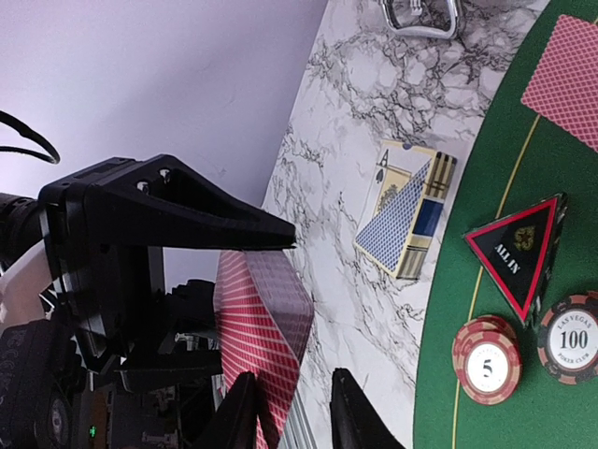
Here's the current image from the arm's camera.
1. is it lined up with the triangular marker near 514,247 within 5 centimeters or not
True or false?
false
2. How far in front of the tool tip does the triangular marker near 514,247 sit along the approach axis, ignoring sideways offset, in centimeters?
5.4 centimeters
